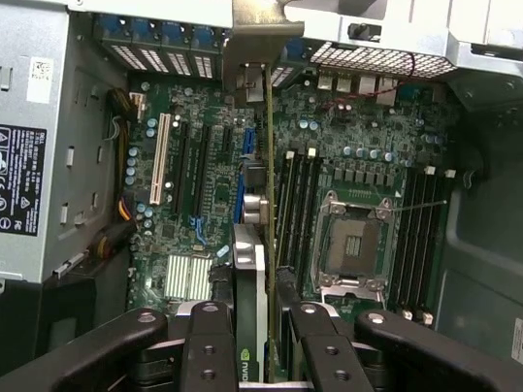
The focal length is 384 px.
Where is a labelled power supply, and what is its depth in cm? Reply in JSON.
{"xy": [2, 130], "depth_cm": 22.4}
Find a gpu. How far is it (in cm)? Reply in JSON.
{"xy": [248, 285], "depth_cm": 13.7}
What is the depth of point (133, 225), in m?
0.33
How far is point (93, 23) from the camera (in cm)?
25.6
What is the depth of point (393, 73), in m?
0.33
